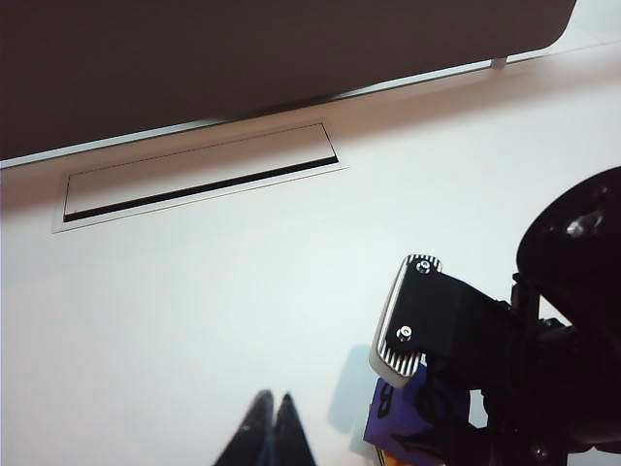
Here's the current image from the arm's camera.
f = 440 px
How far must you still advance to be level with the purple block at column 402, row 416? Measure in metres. 0.143 m.
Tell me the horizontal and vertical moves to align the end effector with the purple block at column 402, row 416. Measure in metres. 0.066 m to the right and 0.180 m down.
